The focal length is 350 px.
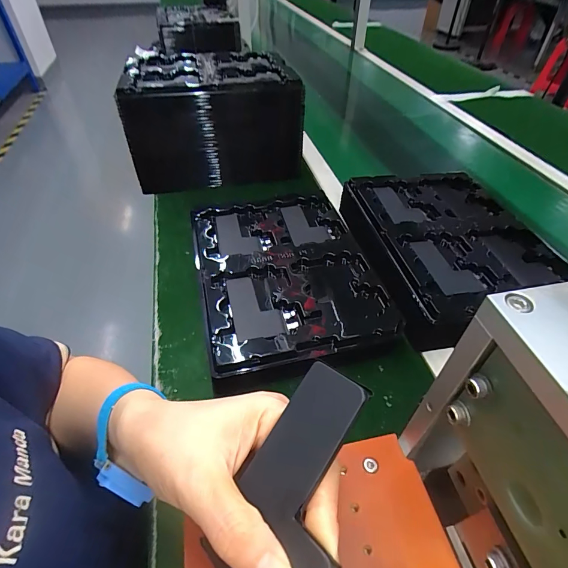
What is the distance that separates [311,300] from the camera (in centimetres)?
40.6

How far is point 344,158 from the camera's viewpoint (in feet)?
3.165

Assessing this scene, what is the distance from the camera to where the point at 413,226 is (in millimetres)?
474

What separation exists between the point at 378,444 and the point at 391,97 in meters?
1.089

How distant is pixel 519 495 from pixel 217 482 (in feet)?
0.392

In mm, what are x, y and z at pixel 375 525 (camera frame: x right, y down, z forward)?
(51, 134, 197)

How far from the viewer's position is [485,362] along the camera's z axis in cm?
14.8

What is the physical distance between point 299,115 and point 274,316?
0.400 meters

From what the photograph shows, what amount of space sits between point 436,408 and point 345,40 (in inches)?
78.68

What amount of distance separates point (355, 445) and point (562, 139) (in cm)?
95.3

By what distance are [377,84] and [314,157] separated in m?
0.567

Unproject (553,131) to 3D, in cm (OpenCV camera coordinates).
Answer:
(63.6, -36.0, 83.4)

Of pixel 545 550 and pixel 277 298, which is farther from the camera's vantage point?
pixel 277 298

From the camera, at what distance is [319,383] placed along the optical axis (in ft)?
0.553

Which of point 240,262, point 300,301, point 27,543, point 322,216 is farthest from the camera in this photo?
point 322,216

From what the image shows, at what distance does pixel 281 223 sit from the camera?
0.514m

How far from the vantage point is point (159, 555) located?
0.914ft

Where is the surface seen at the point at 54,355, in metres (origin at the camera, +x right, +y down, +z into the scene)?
(-0.206, 0.064, 0.318)

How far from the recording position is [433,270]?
421mm

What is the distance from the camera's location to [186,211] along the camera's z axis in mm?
572

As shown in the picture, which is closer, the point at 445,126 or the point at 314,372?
the point at 314,372

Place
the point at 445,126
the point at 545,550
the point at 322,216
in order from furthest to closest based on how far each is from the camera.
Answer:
the point at 445,126, the point at 322,216, the point at 545,550

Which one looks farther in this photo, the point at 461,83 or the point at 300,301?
the point at 461,83
